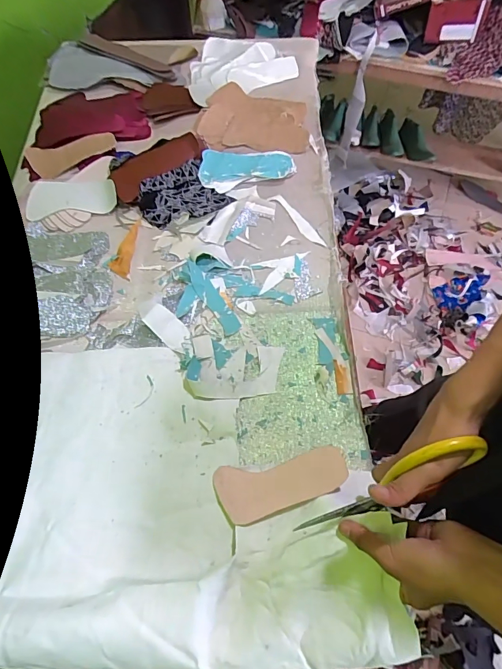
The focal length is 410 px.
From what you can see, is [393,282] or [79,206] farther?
[393,282]

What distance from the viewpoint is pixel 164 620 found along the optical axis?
1.388ft

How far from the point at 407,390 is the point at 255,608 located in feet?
3.552

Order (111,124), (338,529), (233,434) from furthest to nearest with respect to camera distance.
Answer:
(111,124), (233,434), (338,529)

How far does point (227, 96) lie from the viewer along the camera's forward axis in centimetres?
81.0

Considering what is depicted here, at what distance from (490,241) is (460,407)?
63.50 inches

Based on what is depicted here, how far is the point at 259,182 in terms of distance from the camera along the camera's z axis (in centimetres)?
76.4

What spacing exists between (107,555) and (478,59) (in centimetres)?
144.0

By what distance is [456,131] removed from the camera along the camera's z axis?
1743 millimetres

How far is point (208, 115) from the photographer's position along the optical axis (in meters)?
0.805

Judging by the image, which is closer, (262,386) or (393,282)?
(262,386)

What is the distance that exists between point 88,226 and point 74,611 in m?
0.565

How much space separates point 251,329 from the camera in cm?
62.9

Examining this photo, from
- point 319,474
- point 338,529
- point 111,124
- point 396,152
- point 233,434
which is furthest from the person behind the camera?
point 396,152

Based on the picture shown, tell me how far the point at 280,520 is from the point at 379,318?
1.142m

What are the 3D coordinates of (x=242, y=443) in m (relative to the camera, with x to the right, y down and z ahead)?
(-0.011, 0.146, 0.546)

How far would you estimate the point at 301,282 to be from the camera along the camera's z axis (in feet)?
2.202

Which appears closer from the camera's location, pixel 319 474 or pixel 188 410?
pixel 319 474

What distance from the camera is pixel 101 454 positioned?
1.759ft

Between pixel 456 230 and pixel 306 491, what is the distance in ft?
5.201

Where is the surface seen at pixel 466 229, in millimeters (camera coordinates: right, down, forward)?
(898, -436, 1719)

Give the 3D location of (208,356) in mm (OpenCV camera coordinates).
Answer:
(-61, 31, 592)

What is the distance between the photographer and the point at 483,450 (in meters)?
0.356
